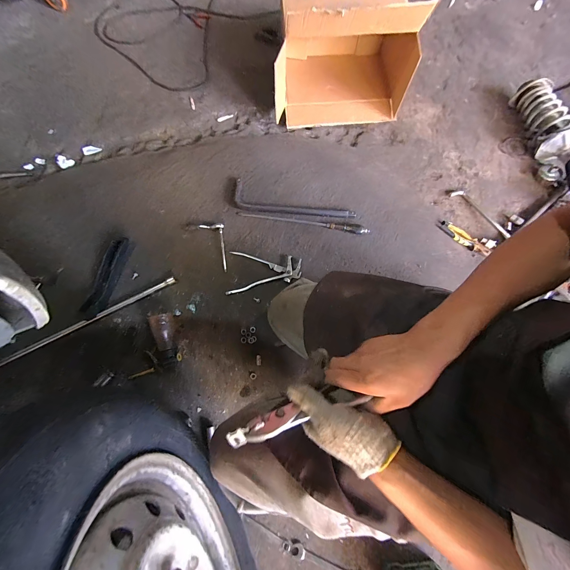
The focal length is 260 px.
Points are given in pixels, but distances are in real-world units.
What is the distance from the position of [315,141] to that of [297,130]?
0.329ft

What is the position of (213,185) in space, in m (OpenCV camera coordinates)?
(-0.269, -0.374, 0.964)

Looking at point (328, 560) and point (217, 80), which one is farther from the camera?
point (217, 80)

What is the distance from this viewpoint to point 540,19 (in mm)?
1313

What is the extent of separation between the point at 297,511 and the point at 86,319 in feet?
2.514

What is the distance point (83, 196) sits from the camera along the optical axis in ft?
3.305

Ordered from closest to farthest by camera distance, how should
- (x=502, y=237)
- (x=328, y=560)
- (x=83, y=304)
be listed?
(x=328, y=560) → (x=83, y=304) → (x=502, y=237)

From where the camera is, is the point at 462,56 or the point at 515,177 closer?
the point at 515,177

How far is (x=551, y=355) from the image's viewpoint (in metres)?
0.240

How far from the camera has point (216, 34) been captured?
1.292 m

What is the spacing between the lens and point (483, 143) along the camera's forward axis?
1083 mm

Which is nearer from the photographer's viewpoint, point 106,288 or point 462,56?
point 106,288

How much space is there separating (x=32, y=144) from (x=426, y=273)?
5.511 ft

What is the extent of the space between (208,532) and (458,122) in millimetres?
1604

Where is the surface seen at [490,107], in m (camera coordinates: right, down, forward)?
(0.886, -0.764, 1.109)

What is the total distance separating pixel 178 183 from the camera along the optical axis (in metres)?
0.953

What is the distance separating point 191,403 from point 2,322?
52.8 centimetres

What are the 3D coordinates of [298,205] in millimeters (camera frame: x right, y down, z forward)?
(48, -280, 902)

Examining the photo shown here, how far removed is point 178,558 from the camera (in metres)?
0.368

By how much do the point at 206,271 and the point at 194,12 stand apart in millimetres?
1540

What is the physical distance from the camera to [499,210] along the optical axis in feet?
3.185

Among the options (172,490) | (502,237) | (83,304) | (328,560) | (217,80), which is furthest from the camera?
(217,80)

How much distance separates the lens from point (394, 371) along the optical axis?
0.297m
